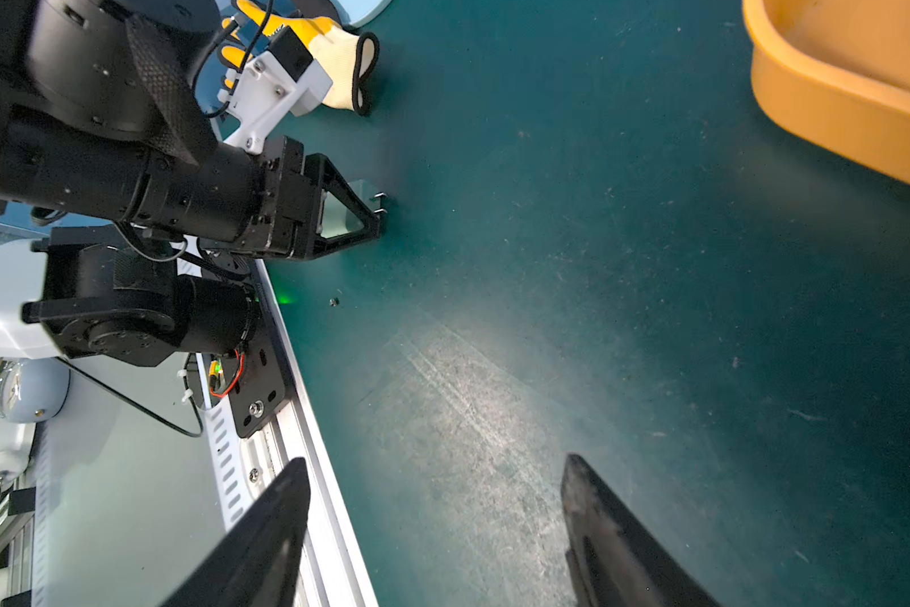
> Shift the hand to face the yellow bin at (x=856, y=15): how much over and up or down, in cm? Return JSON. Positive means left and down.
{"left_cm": -20.6, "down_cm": -10.9}
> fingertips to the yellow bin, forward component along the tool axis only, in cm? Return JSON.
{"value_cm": 16.0}
